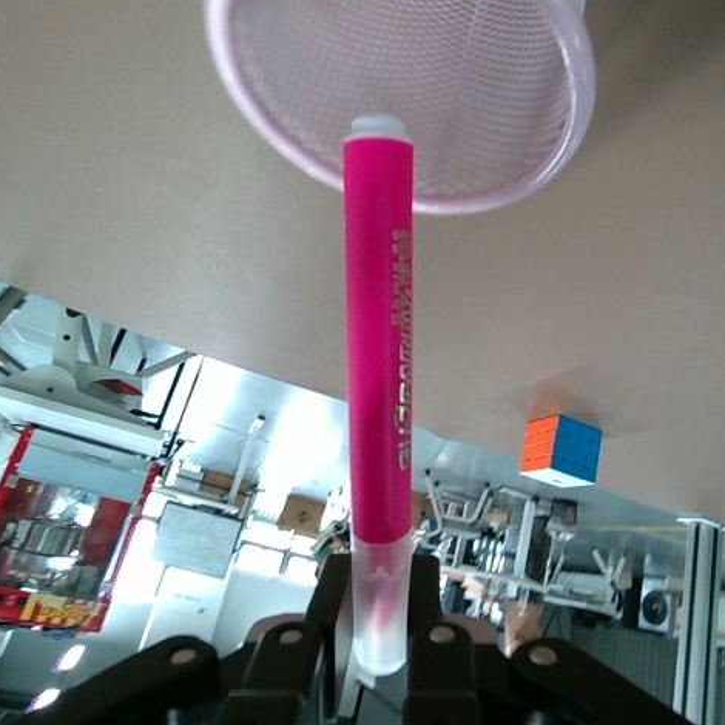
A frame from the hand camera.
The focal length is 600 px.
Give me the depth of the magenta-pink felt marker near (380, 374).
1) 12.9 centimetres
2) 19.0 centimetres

1

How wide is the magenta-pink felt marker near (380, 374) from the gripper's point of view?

1.4 centimetres

